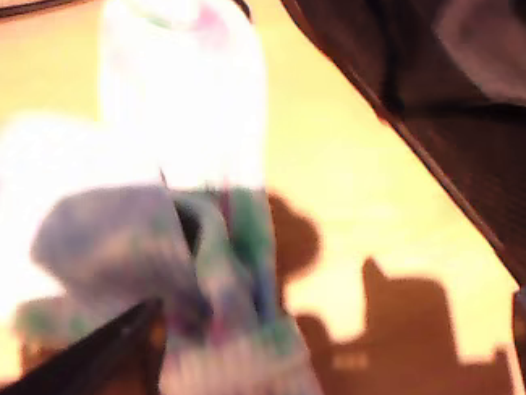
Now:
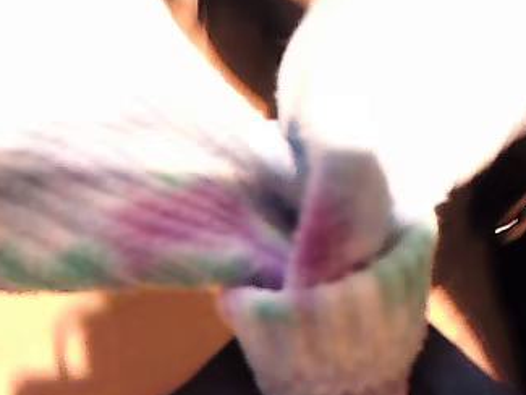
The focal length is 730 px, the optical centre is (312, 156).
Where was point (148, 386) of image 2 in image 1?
hidden
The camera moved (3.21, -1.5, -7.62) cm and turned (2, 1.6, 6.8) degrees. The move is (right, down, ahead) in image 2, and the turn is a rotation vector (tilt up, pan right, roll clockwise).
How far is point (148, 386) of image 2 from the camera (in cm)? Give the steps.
Match in image 1: hidden, so can't triangulate
Estimated depth ≈ 33.8 cm
